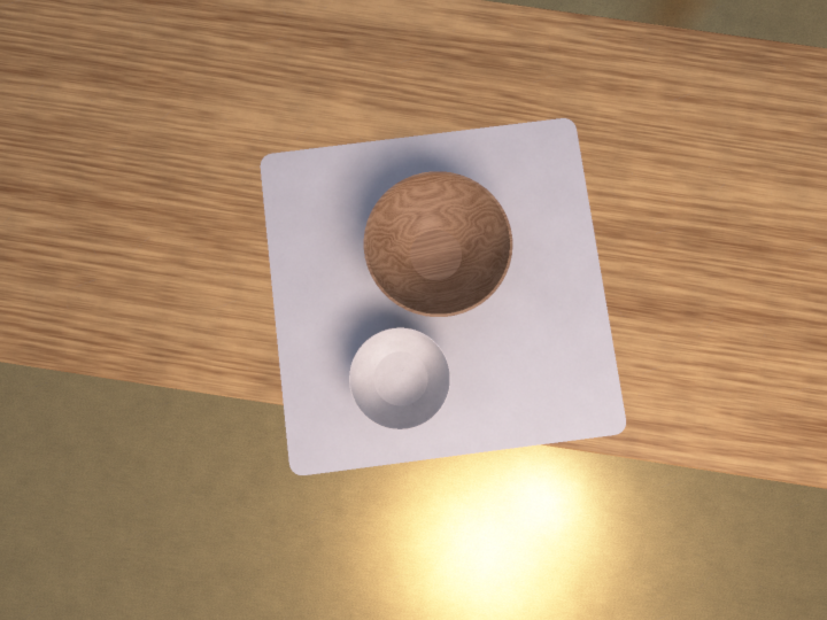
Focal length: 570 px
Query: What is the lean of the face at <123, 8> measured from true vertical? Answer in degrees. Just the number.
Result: 90
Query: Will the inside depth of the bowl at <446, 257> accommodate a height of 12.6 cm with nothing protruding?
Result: no
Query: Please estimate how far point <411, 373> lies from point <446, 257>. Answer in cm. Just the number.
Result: 15.8
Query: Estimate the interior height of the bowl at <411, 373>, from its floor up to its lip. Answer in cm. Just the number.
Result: 4.7
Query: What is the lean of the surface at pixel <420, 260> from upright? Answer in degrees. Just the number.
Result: 90
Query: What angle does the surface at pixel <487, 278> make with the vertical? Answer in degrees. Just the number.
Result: 36
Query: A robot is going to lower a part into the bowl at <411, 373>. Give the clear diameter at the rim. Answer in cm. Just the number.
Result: 11.9
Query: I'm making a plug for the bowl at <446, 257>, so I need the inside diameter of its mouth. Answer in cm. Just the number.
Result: 17.3
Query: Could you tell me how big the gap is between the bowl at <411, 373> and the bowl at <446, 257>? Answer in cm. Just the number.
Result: 2.2
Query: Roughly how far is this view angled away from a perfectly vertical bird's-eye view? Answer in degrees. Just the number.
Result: 7
